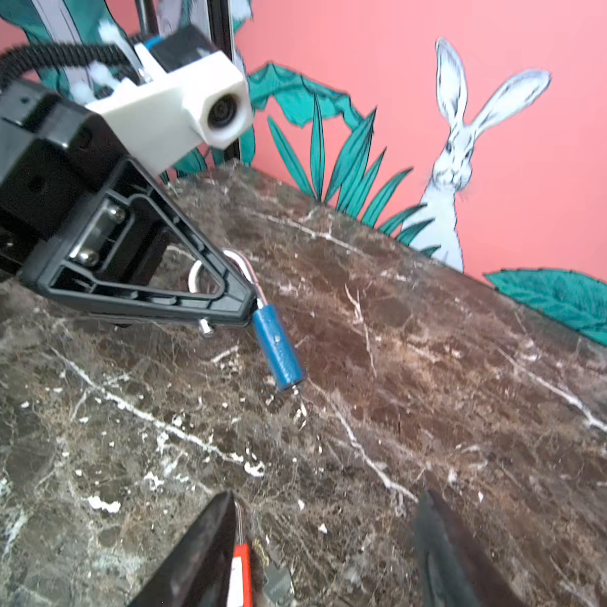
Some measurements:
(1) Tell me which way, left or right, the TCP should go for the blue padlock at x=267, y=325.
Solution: Left!
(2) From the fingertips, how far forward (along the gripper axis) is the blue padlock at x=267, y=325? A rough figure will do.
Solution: The blue padlock at x=267, y=325 is 3 inches ahead.
